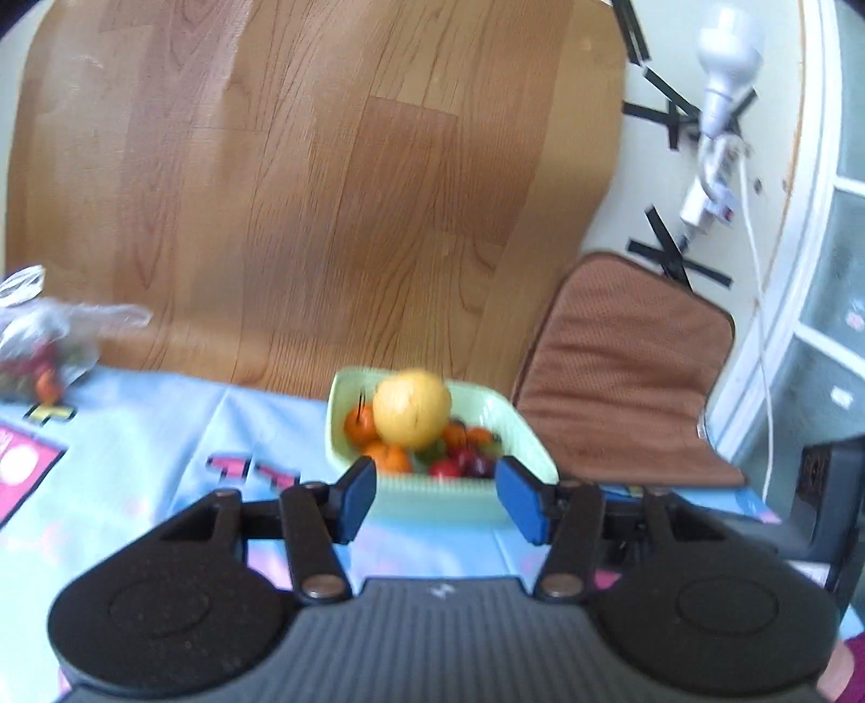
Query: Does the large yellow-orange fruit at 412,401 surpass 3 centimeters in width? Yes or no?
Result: yes
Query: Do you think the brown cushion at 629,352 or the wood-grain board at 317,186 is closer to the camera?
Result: wood-grain board
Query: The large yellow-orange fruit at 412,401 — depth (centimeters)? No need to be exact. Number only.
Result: 30
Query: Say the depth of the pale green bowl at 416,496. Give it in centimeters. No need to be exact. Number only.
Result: 25
